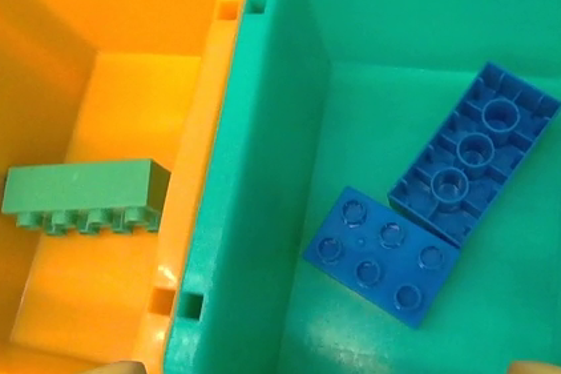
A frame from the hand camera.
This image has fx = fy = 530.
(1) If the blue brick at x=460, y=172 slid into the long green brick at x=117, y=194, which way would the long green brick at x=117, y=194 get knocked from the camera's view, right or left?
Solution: left
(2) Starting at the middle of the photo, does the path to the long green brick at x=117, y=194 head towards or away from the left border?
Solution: towards
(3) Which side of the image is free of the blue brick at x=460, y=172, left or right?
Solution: left
